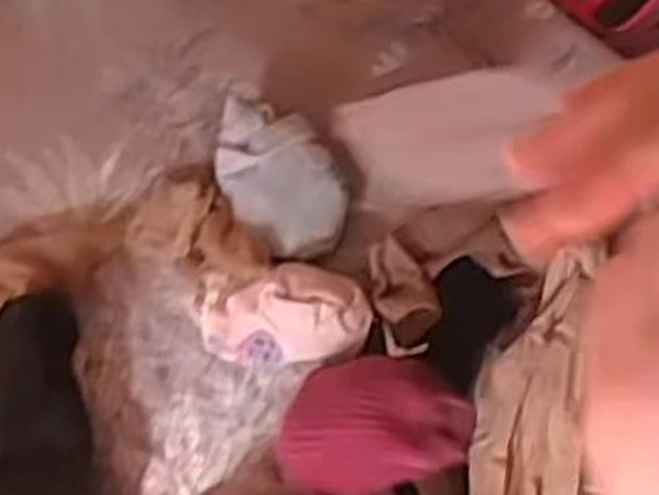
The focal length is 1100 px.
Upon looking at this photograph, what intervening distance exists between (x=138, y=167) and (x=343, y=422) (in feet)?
0.66

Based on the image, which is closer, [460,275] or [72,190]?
[460,275]

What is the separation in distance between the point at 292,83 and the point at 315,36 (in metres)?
0.03

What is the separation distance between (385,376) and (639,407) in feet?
0.78

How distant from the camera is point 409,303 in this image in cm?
53.5

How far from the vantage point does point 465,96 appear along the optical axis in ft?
1.41

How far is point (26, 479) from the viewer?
1.720 ft

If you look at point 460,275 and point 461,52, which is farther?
point 461,52

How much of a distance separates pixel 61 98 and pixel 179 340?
15.3 centimetres

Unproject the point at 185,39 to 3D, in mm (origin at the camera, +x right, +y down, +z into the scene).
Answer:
(-79, -116, 620)

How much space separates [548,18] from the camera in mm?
600

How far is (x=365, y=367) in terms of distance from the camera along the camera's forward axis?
1.640ft

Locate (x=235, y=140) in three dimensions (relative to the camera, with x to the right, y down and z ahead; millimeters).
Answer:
(-46, -53, 556)

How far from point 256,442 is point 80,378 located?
0.304 feet

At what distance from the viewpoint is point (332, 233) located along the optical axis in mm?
549

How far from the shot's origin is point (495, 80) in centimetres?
41.1

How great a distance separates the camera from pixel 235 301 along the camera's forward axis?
0.54 meters

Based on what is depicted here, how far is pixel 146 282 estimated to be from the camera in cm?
57.6

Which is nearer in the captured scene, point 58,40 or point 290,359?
point 290,359

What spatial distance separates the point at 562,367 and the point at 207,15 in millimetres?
283

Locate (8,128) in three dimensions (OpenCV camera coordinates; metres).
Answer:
(-0.168, -0.064, 0.613)
